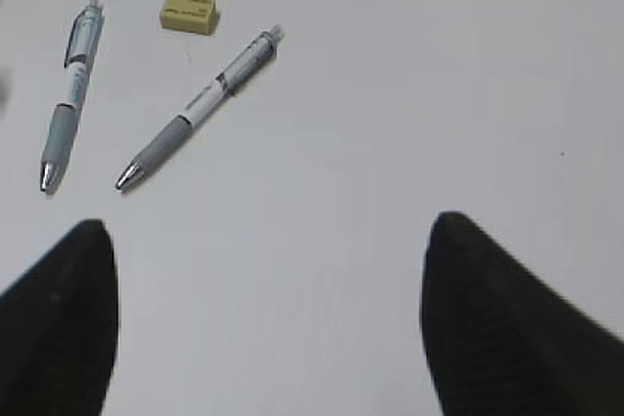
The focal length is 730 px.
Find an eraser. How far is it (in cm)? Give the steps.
Location: (192, 14)
Edges: (162, 10), (215, 18)
Size in the image = sqrt((215 - 162)**2 + (18 - 10)**2) = 54 px
True size ~ 3.4 cm
Distance = focal length * true size / size in the image = 730 * 3.4 / 54 = 46.0 cm
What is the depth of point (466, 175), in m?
0.396
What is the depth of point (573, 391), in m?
0.072
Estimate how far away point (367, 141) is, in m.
0.411
